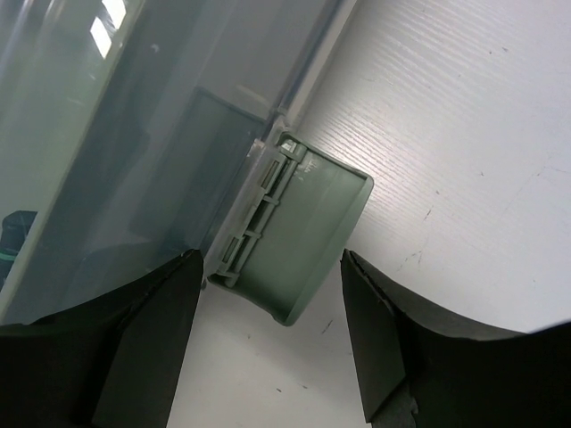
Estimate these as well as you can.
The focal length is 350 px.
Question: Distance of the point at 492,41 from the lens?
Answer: 9.8 inches

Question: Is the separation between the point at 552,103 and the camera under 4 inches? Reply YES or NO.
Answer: NO

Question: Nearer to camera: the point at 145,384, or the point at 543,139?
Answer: the point at 145,384

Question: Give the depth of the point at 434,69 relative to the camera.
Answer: 10.1 inches

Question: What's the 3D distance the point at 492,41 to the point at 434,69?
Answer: 1.8 inches

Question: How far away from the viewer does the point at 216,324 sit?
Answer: 11.5 inches

